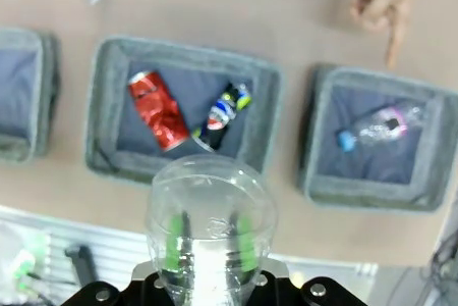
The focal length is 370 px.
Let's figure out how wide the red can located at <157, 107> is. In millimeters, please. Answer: 60 millimeters.
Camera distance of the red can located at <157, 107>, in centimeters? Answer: 58 centimeters.
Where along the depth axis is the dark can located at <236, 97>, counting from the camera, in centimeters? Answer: 56 centimeters.
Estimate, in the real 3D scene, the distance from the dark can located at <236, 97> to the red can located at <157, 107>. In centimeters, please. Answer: 12 centimeters.
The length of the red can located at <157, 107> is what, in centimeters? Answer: 13 centimeters.
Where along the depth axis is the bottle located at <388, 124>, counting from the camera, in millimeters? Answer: 555 millimeters.
